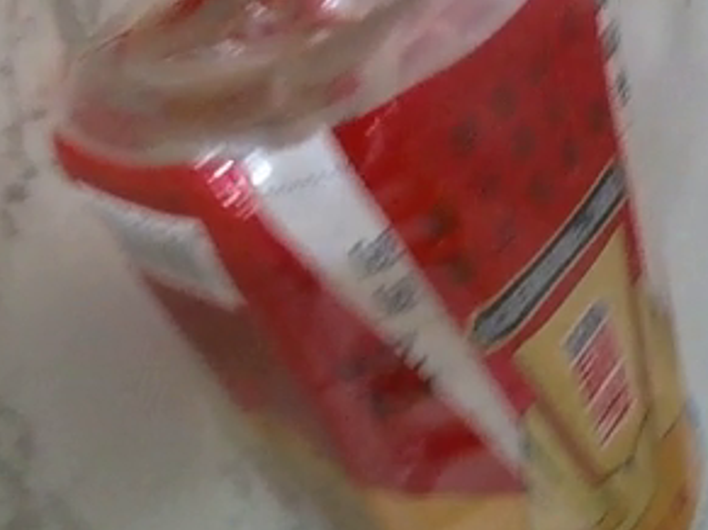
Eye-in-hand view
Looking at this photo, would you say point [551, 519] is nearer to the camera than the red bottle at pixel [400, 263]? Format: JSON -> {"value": false}
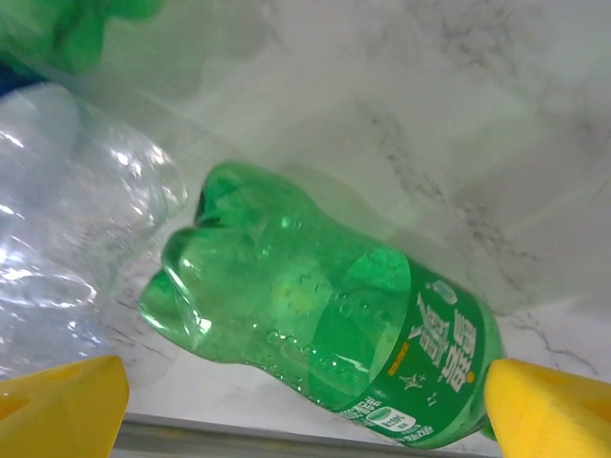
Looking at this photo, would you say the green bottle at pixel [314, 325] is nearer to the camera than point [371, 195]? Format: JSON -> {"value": true}
